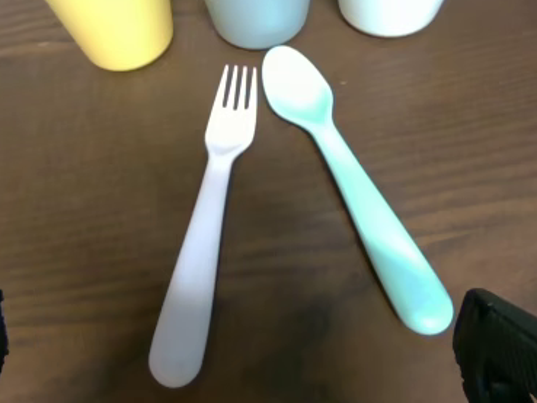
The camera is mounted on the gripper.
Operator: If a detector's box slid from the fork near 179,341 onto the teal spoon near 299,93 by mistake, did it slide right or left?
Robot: Right
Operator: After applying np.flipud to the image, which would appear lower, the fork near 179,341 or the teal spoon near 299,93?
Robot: The teal spoon
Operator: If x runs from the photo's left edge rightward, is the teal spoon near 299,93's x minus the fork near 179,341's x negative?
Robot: No
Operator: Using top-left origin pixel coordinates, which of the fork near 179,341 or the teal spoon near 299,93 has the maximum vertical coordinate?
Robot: The fork
